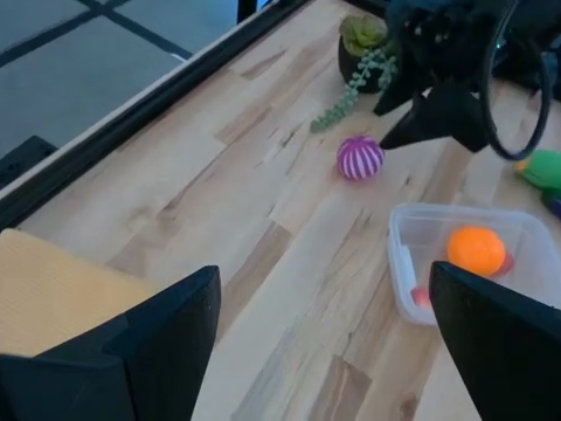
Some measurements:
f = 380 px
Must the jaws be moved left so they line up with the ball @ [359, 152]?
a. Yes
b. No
b
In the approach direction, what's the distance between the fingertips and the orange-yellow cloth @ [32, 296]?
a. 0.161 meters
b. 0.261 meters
a
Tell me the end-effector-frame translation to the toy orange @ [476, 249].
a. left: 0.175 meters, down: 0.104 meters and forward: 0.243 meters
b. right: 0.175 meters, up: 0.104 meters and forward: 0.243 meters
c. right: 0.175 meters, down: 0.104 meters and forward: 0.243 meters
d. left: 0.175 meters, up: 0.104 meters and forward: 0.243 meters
c
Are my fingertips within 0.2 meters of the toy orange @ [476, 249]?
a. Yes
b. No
b
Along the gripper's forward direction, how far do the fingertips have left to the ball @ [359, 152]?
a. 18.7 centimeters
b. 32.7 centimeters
b
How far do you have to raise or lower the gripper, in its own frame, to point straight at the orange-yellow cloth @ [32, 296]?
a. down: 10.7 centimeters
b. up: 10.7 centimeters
a
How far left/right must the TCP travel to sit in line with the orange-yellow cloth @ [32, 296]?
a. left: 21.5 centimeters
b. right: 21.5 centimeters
a
